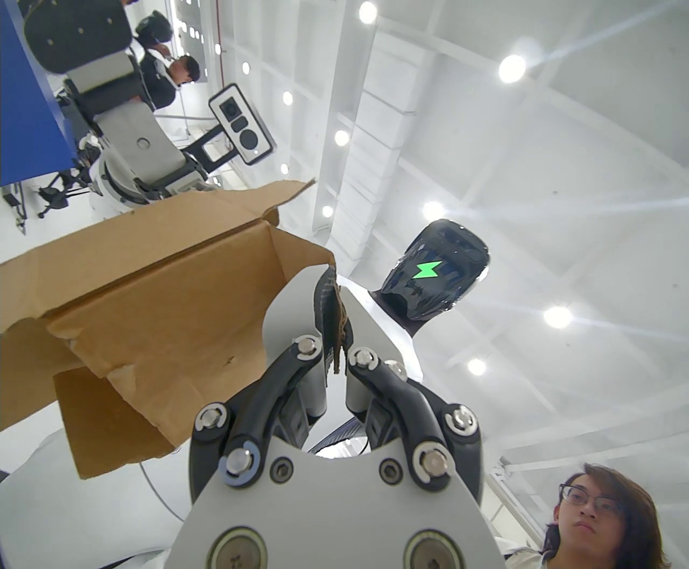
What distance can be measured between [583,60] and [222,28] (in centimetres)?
796.5

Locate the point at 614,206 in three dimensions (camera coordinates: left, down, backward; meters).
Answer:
(-3.784, -1.156, -3.192)

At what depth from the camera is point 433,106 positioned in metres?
4.24

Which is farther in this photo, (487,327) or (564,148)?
(487,327)

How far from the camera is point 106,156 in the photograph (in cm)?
19.9

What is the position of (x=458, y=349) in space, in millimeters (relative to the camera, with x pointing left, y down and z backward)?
(-2476, 1162, -5113)

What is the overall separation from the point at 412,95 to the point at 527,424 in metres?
6.12

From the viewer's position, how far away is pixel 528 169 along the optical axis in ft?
12.25

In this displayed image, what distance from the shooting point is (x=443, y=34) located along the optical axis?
11.981ft

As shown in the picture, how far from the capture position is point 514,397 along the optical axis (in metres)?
4.58

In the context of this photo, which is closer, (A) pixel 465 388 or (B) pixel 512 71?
(B) pixel 512 71

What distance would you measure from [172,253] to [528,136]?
199.46 inches

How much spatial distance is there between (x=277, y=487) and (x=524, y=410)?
6.02 metres

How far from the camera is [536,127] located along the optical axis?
3.49 metres

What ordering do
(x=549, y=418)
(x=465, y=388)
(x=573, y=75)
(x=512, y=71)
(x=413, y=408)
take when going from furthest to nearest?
(x=465, y=388) → (x=549, y=418) → (x=512, y=71) → (x=573, y=75) → (x=413, y=408)

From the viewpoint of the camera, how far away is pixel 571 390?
4.10 meters

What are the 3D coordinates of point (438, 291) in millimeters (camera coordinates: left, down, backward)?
(-203, 0, -506)

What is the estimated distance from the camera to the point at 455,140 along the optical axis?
4.21 metres

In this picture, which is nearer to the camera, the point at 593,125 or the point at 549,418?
the point at 593,125

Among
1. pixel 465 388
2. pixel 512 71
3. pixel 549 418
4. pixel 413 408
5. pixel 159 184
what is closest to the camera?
pixel 413 408

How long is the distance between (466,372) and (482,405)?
0.72 metres

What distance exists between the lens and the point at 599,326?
3.66 meters

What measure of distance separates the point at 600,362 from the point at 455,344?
2.23m
